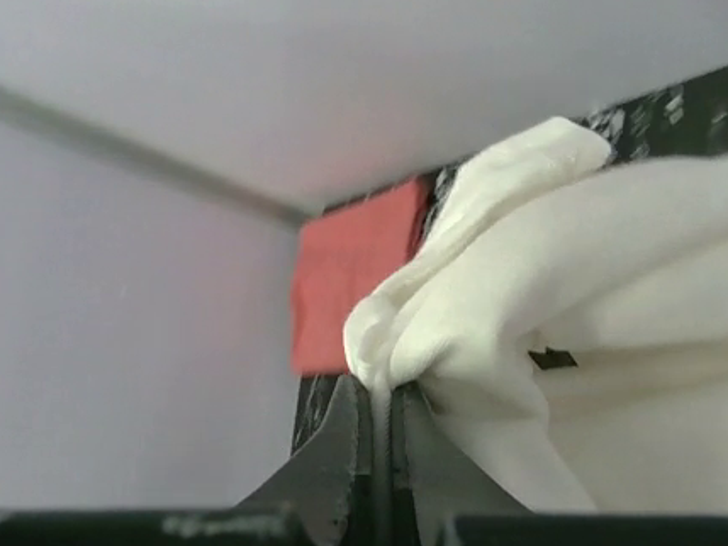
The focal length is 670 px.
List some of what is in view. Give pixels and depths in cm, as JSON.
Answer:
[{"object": "cream-white t-shirt", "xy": [676, 277], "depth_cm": 15.3}]

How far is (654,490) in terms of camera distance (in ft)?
0.540

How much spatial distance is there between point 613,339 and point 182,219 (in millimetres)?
920

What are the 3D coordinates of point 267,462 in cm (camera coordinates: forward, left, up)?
(103.9, 15.1, -29.8)

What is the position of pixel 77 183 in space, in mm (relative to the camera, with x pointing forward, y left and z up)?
(914, 386, 119)

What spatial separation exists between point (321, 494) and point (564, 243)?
0.083 m

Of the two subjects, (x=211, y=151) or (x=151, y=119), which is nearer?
(x=151, y=119)

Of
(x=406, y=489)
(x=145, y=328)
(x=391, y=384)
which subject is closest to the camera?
(x=406, y=489)

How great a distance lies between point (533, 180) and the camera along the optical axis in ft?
0.482

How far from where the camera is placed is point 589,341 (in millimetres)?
153

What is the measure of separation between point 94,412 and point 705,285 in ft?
2.863

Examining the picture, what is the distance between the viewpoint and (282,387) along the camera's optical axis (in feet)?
3.529

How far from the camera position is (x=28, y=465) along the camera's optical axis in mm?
826

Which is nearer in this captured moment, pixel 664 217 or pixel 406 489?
pixel 406 489

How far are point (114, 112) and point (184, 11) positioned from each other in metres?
0.267

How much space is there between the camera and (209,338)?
1009mm

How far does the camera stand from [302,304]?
1.037 metres

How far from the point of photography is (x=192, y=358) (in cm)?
98.6
